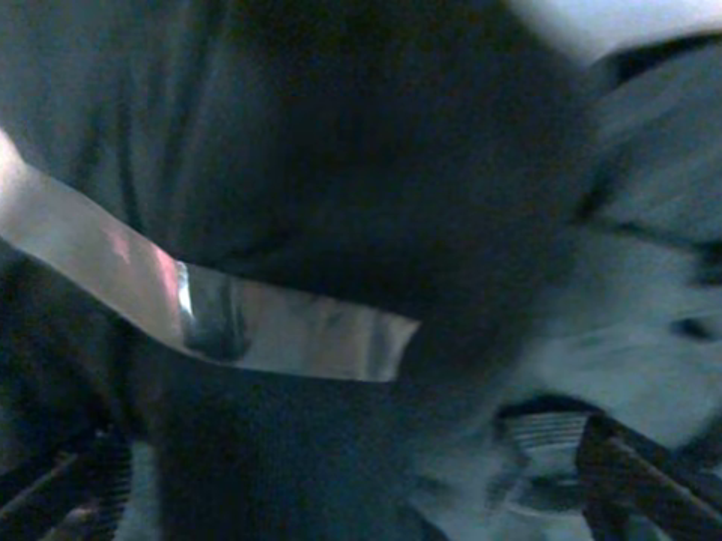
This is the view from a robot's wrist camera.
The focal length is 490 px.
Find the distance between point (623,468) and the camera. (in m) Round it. Estimated at 0.07 m.
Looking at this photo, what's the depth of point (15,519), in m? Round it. About 0.06 m.
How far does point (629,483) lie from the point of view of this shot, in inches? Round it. 3 in or so.
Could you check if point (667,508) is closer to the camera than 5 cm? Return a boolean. false
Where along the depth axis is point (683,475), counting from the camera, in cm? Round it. Maybe 7 cm.
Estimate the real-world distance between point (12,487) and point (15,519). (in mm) Straight line: 4 mm.
